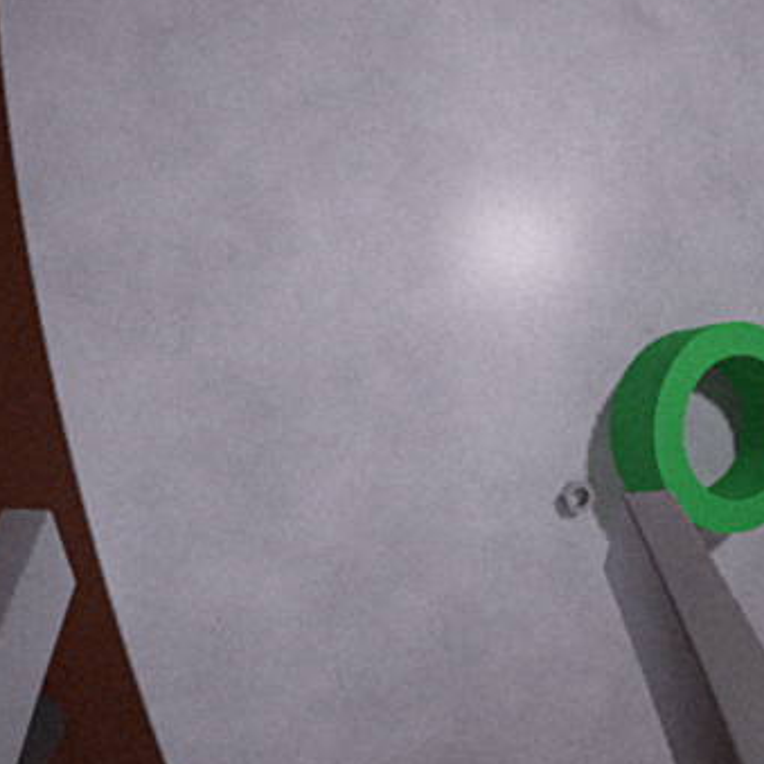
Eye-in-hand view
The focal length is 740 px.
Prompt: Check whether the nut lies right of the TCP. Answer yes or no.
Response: yes

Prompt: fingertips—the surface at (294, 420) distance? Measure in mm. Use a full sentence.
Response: The surface at (294, 420) lies roughly 263 mm from the fingertips.

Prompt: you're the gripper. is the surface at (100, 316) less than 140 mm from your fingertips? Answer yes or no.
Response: no

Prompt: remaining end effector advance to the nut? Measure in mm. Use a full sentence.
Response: The approach-axis offset between the TCP and the nut is 213 mm.

